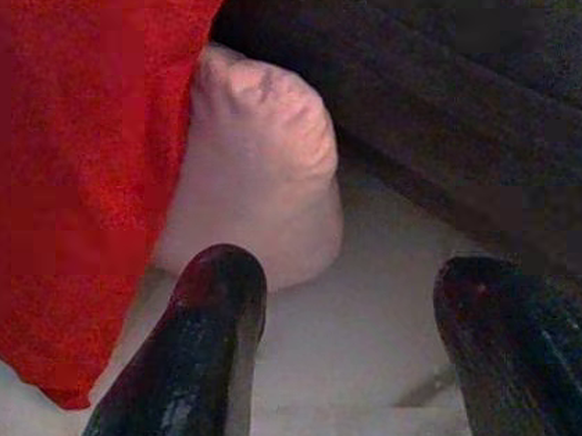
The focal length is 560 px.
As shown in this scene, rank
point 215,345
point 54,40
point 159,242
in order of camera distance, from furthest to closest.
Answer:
1. point 159,242
2. point 54,40
3. point 215,345

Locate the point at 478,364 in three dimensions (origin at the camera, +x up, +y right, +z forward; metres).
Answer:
(-0.021, 0.027, 0.081)

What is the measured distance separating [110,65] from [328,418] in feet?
1.610

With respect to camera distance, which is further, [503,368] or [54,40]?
[54,40]

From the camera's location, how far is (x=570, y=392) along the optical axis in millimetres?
62

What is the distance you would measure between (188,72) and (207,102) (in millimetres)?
38

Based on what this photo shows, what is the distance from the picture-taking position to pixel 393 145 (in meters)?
0.431

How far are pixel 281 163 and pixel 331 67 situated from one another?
7.3 cm

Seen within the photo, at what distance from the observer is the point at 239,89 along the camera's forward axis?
1.149 feet

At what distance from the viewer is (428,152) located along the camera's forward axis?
0.415 metres

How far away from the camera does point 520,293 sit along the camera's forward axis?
2.99 inches

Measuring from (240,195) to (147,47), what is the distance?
0.454 ft

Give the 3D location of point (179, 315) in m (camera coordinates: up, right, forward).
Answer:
(-0.013, -0.014, 0.071)

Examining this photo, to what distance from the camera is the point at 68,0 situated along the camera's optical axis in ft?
0.841

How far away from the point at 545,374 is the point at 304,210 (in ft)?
1.156

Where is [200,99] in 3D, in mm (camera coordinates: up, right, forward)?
(73, -56, 348)

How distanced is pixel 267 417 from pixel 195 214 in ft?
1.042

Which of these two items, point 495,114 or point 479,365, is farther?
point 495,114

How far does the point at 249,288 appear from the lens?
0.084 meters

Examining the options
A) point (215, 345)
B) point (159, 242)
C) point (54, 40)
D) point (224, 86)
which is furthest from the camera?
point (159, 242)

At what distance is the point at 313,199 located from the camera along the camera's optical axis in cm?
40.6

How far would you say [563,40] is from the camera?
1.000 feet
